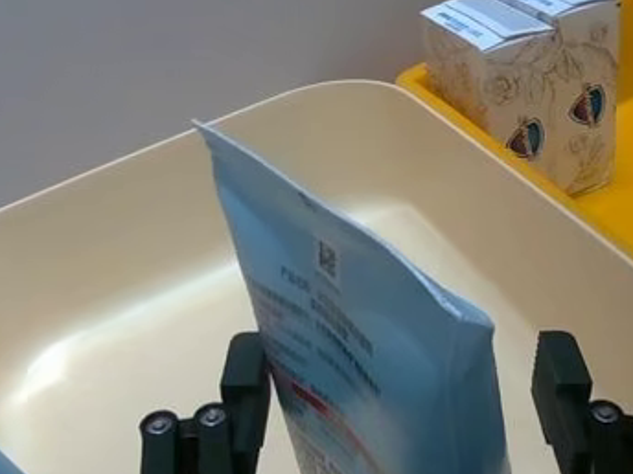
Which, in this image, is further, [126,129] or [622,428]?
[126,129]

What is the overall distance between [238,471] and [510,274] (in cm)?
17.4

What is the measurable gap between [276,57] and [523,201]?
155 mm

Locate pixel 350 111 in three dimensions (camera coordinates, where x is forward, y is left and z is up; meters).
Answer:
(0.364, -0.018, 0.063)

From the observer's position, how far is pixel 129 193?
0.362 metres

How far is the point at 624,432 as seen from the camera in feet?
0.489

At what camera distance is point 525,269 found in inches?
10.98

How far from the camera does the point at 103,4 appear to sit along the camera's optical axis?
32.0 cm

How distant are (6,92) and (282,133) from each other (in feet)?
0.415

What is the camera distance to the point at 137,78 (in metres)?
0.341

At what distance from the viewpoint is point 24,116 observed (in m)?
0.334

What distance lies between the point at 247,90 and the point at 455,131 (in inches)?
4.54

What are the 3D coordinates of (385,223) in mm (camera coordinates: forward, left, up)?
(384, -37, 7)

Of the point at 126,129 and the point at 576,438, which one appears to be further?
the point at 126,129

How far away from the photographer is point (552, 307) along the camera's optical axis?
0.268m

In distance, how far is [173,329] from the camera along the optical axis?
14.49 inches

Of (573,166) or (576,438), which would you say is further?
(573,166)
